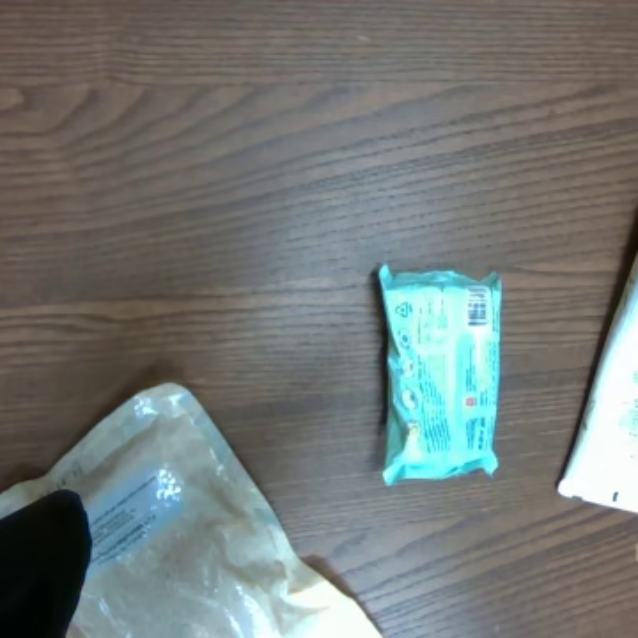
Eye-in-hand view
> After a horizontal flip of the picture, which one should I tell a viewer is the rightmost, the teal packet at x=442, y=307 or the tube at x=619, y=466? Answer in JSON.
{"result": "the teal packet"}
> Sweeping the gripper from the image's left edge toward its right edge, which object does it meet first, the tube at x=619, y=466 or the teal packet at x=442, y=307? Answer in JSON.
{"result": "the teal packet"}
